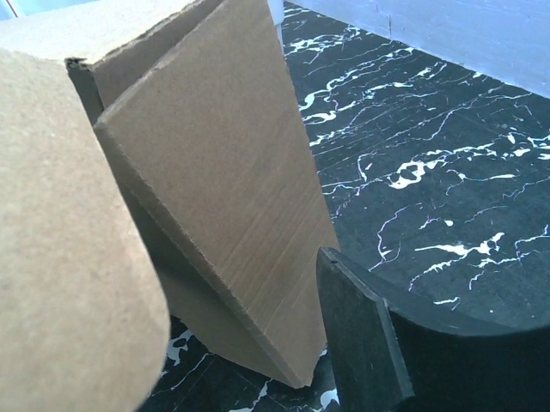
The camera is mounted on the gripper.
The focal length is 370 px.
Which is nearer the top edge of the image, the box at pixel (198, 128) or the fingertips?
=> The box at pixel (198, 128) is closer to the top edge than the fingertips.
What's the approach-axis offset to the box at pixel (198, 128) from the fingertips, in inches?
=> I'd say 0.3 in.
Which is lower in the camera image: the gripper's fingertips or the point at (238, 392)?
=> In the camera image, the point at (238, 392) appears lower than the gripper's fingertips.
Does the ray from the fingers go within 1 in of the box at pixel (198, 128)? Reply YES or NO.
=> NO
